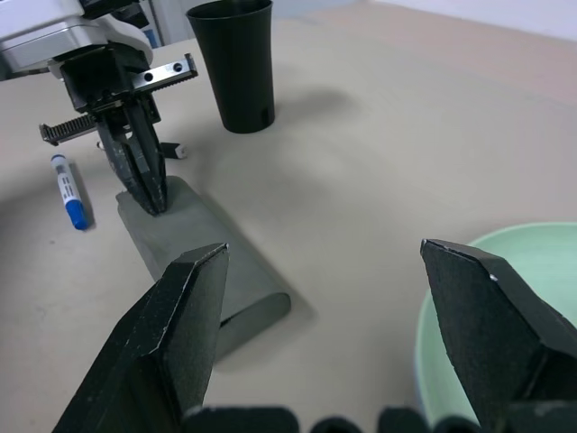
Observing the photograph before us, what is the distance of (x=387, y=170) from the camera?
29.9 centimetres

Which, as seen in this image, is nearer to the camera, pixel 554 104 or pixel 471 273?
pixel 471 273

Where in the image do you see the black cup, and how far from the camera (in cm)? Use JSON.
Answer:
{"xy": [233, 63], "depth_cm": 31.0}

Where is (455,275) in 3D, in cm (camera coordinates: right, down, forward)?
(4.1, 1.4, 8.5)

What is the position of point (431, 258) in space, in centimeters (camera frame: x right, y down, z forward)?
(4.1, 1.2, 9.9)

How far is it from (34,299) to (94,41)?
16.9 centimetres

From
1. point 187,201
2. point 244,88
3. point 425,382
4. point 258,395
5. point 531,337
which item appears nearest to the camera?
point 531,337

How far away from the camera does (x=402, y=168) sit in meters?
0.30

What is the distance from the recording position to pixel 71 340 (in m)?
0.21

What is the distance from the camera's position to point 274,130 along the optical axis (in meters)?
0.37

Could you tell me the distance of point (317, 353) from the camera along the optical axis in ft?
0.61

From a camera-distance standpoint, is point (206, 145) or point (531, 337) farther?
point (206, 145)

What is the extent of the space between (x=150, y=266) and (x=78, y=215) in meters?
0.10

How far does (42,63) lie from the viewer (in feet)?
0.55

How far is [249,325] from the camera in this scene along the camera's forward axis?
18.9 centimetres

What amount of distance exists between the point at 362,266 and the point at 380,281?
0.051 feet

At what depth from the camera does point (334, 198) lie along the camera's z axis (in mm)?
278

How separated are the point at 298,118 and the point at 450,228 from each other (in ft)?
0.68
